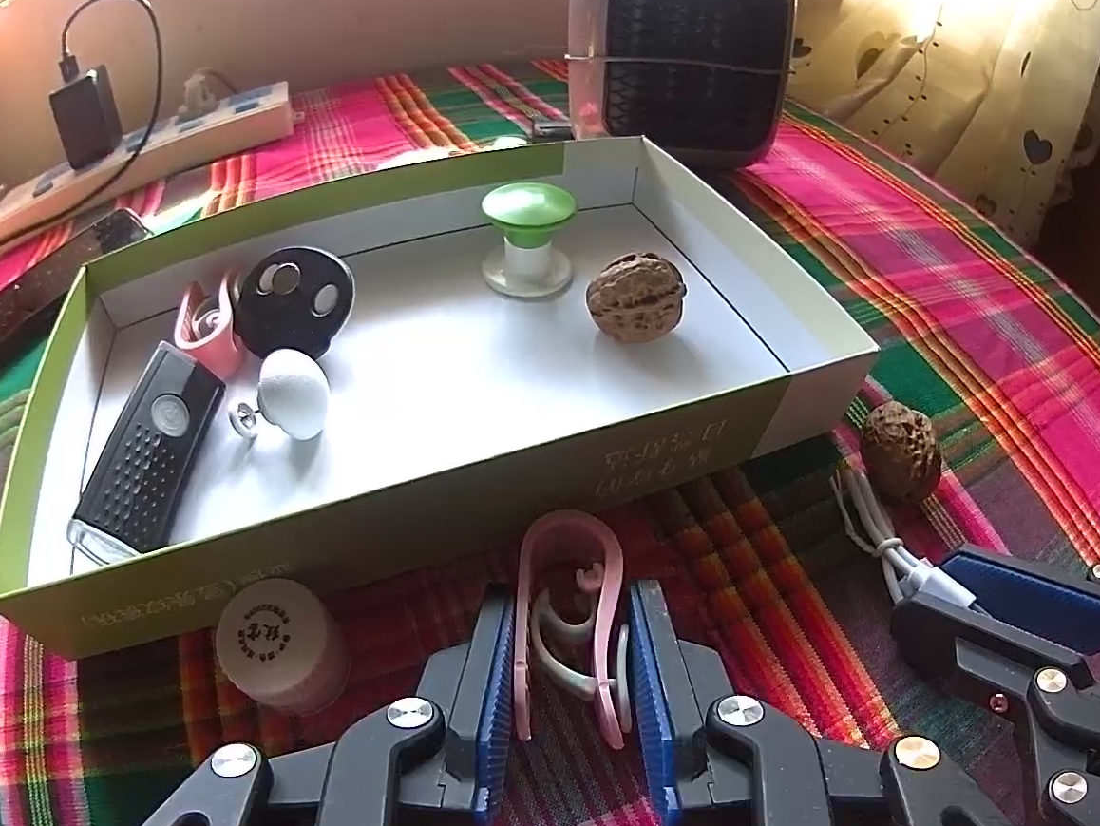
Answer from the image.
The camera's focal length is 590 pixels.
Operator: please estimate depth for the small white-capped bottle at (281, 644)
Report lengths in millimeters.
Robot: Approximately 102 mm
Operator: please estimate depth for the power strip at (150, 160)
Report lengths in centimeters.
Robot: Approximately 27.3 cm
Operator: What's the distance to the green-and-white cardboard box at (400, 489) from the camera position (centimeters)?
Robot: Approximately 10.8 cm
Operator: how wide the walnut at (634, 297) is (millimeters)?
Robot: Approximately 31 mm
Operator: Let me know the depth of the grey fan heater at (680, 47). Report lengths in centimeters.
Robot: Approximately 22.9 cm
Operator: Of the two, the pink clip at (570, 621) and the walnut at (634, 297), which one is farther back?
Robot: The walnut
